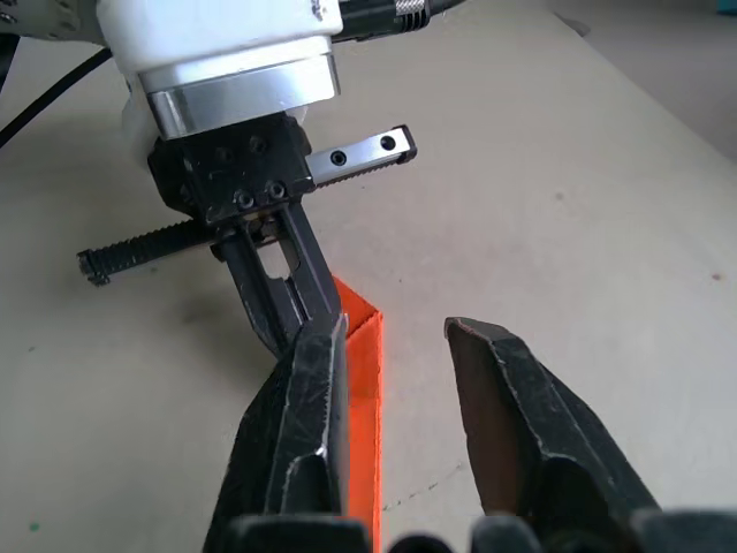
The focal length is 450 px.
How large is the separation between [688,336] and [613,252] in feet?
0.151

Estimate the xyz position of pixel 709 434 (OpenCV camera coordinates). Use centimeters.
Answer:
(11.7, 5.6, 15.4)

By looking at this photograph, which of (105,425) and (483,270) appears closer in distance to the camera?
(105,425)

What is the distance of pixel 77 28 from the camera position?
178 millimetres

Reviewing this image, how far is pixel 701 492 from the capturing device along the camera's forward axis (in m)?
0.144

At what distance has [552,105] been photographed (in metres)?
0.270

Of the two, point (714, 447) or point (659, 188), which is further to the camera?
point (659, 188)

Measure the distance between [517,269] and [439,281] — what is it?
0.036 metres

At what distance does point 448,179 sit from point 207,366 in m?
0.148

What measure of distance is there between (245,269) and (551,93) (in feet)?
0.744

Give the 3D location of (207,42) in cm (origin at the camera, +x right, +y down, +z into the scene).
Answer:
(-3.3, -4.7, 9.2)

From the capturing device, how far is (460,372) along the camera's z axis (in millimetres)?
92

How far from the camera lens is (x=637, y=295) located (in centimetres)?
18.9

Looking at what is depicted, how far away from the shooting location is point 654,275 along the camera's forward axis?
0.195m

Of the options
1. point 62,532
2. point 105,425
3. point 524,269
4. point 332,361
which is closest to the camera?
point 332,361

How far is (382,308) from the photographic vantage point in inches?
7.59

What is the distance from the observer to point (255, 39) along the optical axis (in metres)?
0.092

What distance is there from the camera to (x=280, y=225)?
156 mm

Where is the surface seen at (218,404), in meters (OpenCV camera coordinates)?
(-0.057, 0.049, 0.169)

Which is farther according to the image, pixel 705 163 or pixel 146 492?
pixel 705 163

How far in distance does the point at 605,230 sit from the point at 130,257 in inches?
7.90

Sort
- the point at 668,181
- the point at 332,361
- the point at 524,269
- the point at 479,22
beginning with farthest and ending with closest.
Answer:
the point at 479,22, the point at 668,181, the point at 524,269, the point at 332,361

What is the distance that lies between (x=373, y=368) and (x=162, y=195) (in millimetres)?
96
